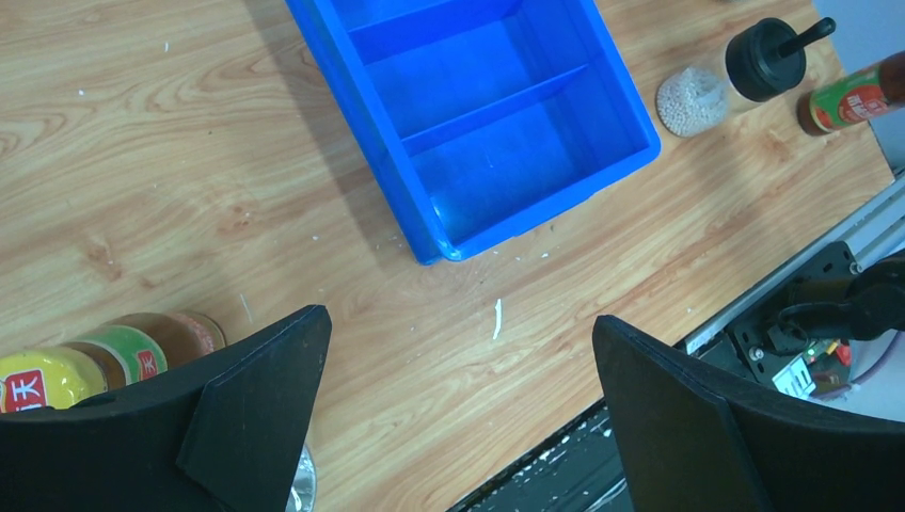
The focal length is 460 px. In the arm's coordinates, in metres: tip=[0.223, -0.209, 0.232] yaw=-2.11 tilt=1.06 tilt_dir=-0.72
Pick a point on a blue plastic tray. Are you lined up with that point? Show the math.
Blue plastic tray: pixel (544, 125)
Where the gripper would land if lowered vertically: (377, 325)
Offset right in the image ≈ 0.141 m
Offset up in the image ≈ 0.182 m
Image right, in the arm's axes = (cos(yaw), sin(yaw)) = (cos(-2.11), sin(-2.11)) = (-0.513, -0.858)
Image up, in the arm's axes = (-sin(yaw), cos(yaw)) = (0.858, -0.513)
Move = offset right × image right + offset up × image up = 0.141 × (-0.513, -0.858) + 0.182 × (0.858, -0.513) = (0.084, -0.214) m
New position = tip + move = (0.223, -0.209) + (0.084, -0.214) = (0.307, -0.423) m
Distance to move = √(0.084² + (-0.214)²) = 0.230 m
Lined up (within 0.02 m)? 0.230 ≥ 0.02, so no
